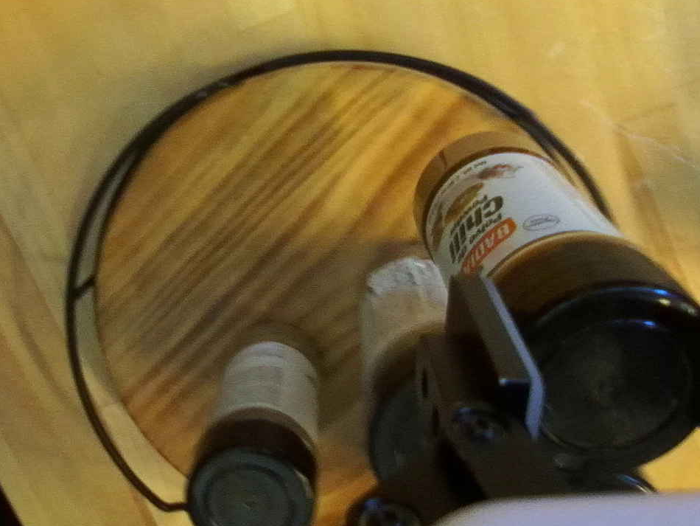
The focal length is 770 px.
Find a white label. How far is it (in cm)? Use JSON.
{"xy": [508, 202], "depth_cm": 18.9}
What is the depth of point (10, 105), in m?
0.357
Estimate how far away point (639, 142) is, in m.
0.345
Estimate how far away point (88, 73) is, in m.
0.350
